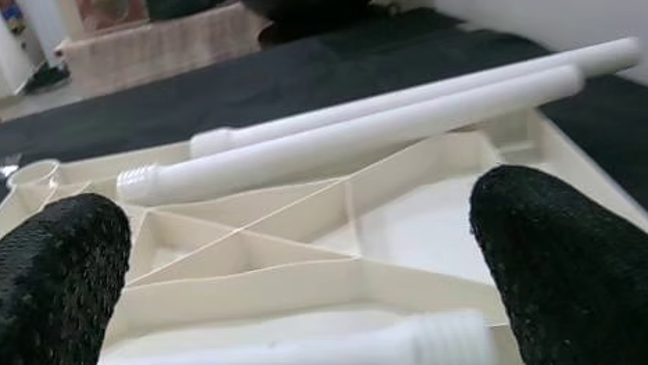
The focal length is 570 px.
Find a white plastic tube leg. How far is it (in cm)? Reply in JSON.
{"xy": [237, 170], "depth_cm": 44.7}
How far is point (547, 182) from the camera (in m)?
0.086
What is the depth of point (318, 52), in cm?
82.5
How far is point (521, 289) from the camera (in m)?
0.085
